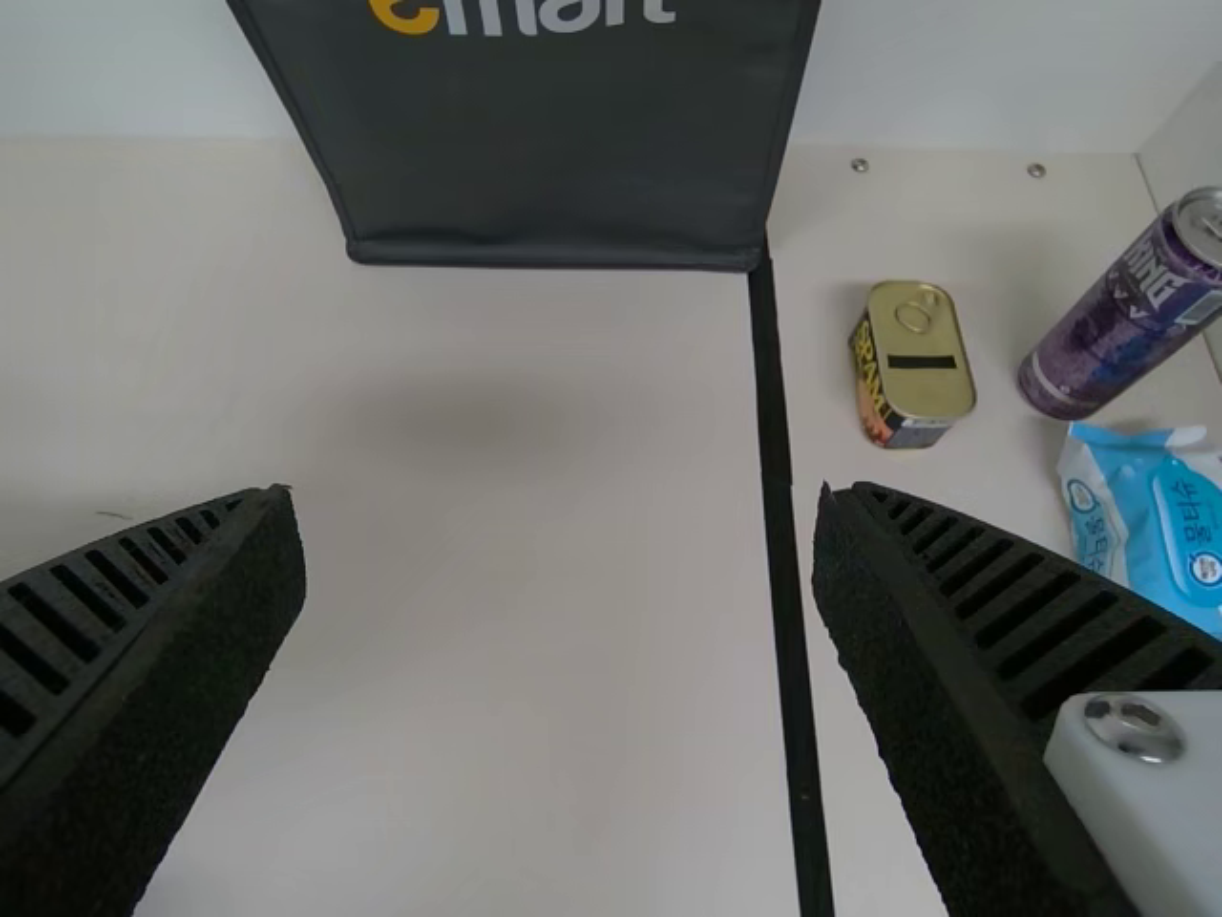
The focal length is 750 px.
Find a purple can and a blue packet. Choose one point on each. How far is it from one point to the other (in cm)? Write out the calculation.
Purple can: at (1156, 297), depth ≈ 38.5 cm
Blue packet: at (1142, 495), depth ≈ 41.4 cm
Difference across the image ≈ 10.5 cm
Depth difference = 41.4 - 38.5 = 2.9 cm
Straight-line distance = √(difference across the image² + depth difference²) = √(10.5² + 2.9²) = 10.9 cm
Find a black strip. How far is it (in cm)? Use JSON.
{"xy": [770, 381], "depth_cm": 50.3}
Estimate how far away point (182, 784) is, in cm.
8.1
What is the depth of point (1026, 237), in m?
0.559
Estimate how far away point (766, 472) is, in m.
0.475
